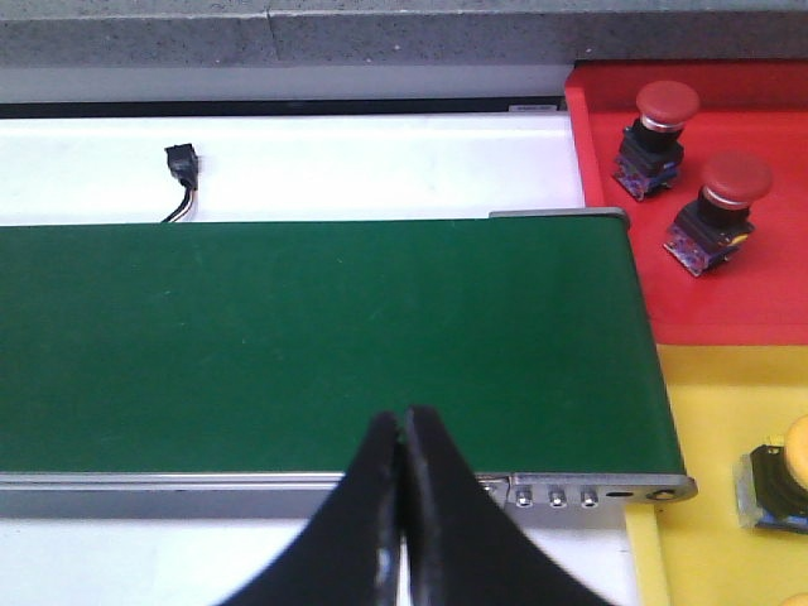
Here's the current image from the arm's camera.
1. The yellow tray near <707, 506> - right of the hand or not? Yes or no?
Yes.
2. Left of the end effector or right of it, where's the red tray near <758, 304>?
right
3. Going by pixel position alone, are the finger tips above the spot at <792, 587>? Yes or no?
Yes.
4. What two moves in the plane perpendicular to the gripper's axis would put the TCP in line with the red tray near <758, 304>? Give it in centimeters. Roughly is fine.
right 22 / down 8
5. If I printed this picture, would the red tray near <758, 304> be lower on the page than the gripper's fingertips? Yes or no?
No.
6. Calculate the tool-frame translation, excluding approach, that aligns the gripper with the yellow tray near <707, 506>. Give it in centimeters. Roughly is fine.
right 15 / down 15
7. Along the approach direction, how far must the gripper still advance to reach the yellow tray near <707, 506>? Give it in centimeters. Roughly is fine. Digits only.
17
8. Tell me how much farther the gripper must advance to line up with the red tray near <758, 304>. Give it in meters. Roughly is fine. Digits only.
0.27
